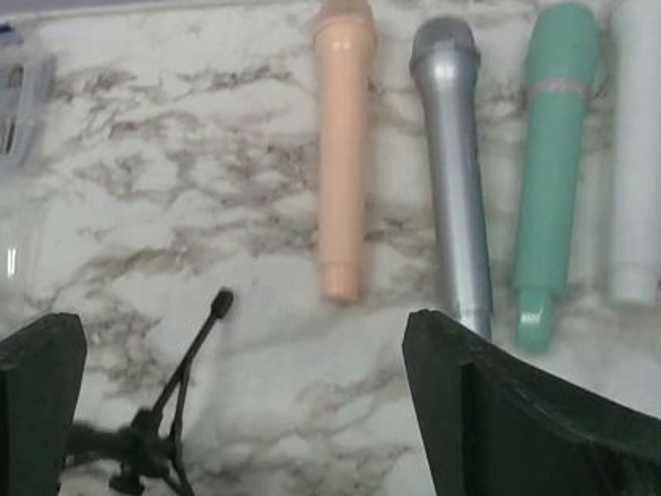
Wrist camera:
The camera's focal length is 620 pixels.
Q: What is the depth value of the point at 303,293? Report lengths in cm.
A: 44.0 cm
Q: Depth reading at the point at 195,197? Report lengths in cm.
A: 48.3 cm
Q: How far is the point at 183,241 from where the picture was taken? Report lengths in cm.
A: 47.2 cm
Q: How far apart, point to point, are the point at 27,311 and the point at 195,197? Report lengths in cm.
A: 16.4 cm
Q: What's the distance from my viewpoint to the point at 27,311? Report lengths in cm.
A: 47.7 cm
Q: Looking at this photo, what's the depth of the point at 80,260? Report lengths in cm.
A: 48.4 cm
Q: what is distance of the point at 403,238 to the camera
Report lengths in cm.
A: 43.9 cm
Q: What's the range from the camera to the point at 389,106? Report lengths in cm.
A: 47.7 cm
